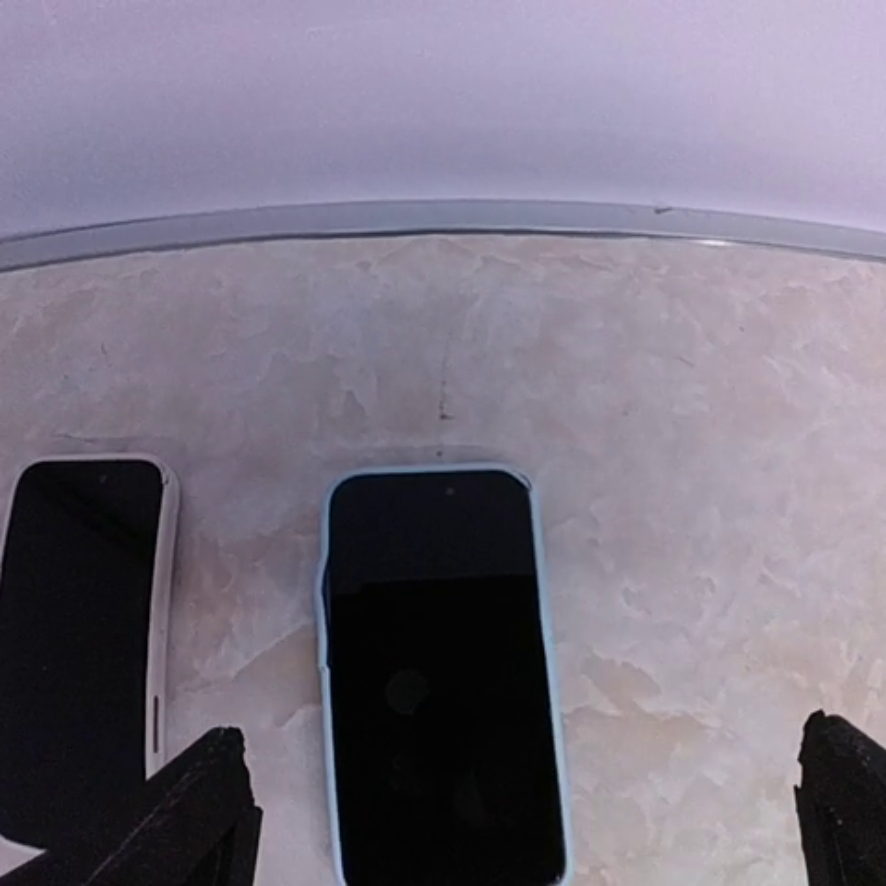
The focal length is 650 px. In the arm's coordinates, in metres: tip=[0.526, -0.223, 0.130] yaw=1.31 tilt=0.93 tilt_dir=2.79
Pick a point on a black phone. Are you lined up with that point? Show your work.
Black phone: at (447, 792)
Spot straight below the gripper: (483, 759)
Error right in the picture ≈ -0.010 m
Error up in the picture ≈ -0.011 m
Picture right, in the arm's axes = (cos(yaw), sin(yaw)) = (cos(1.31), sin(1.31)) = (0.258, 0.966)
Picture up, in the arm's axes = (-sin(yaw), cos(yaw)) = (-0.966, 0.258)
Move = error right × picture right + error up × picture up = -0.010 × (0.258, 0.966) + (-0.011) × (-0.966, 0.258) = (0.008, -0.012) m
Target = tip + move = (0.526, -0.223) + (0.008, -0.012) = (0.534, -0.235) m
Length of the move = √(0.008² + (-0.012)²) = 0.014 m
Lined up (within 0.02 m)? 0.014 < 0.02, so yes
